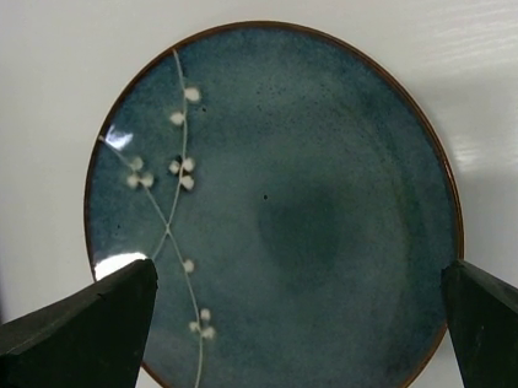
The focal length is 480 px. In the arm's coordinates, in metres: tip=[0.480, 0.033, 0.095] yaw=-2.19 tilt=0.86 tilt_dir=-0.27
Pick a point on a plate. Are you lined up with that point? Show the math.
Plate: at (265, 162)
Where the gripper would land if lowered straight down: (371, 232)
Gap right in the picture ≈ -0.058 m
Gap up in the picture ≈ 0.035 m
Picture right, in the arm's axes = (cos(yaw), sin(yaw)) = (cos(-2.19), sin(-2.19)) = (-0.580, -0.814)
Picture up, in the arm's axes = (-sin(yaw), cos(yaw)) = (0.814, -0.580)
Move = gap right * picture right + gap up * picture up = -0.058 * (-0.580, -0.814) + 0.035 * (0.814, -0.580) = (0.062, 0.027) m
Target = tip + move = (0.480, 0.033) + (0.062, 0.027) = (0.542, 0.060) m
Length of the move = sqrt(0.062^2 + 0.027^2) = 0.068 m
Lined up (within 0.02 m)? 0.068 >= 0.02, so no
